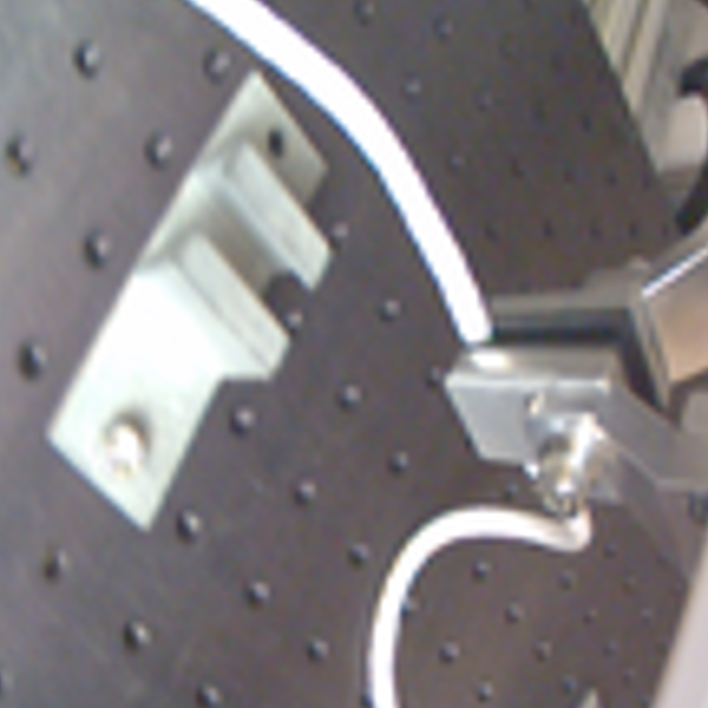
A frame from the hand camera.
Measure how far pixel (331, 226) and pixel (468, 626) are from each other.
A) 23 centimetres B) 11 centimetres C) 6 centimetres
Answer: B
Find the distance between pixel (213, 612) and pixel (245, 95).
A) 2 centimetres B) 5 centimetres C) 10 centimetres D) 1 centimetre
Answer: C
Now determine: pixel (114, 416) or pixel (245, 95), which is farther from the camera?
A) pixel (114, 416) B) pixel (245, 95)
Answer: B
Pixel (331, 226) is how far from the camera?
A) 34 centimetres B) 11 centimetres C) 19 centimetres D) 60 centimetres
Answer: C
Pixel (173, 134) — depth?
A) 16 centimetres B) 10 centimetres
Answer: A
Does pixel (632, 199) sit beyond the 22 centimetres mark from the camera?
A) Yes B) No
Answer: A
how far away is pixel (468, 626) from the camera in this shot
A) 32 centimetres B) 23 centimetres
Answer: B
